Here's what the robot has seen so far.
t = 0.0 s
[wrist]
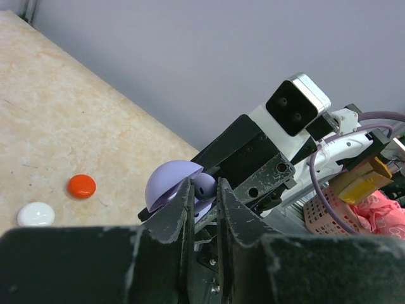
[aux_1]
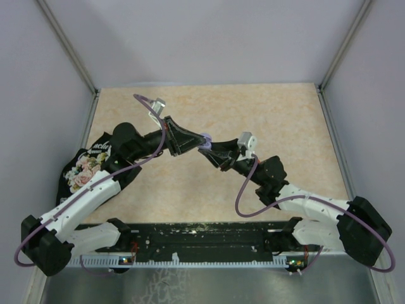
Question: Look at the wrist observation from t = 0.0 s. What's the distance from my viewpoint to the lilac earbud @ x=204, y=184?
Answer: 13.9 cm.

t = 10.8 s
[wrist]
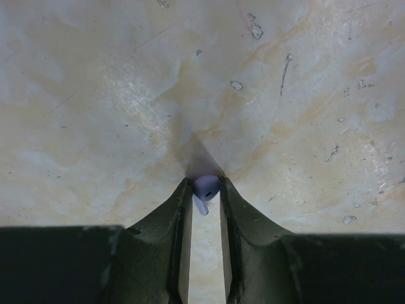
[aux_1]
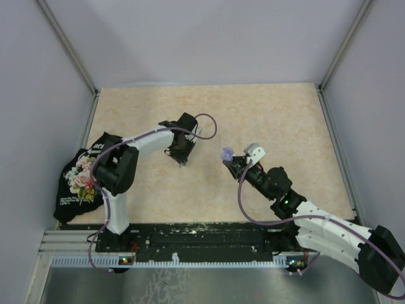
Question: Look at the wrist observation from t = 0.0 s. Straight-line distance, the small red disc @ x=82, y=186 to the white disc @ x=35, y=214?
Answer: It's about 9.3 cm.

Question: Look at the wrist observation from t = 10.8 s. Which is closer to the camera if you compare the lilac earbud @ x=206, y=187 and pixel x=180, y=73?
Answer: Closer: pixel x=180, y=73

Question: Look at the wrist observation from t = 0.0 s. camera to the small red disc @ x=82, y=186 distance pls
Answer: Close to 46.1 cm.

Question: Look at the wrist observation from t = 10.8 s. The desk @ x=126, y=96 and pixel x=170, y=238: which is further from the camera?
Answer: The desk @ x=126, y=96 is further.

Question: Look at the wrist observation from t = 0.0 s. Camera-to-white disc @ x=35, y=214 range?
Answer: About 38.1 cm.

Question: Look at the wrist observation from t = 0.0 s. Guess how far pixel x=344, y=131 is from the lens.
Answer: Depth: 22.0 cm.

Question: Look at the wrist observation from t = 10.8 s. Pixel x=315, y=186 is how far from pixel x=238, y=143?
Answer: Looks like 6.0 cm.

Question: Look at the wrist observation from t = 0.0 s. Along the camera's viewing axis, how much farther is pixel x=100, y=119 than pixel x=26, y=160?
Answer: Just about 17.9 cm.

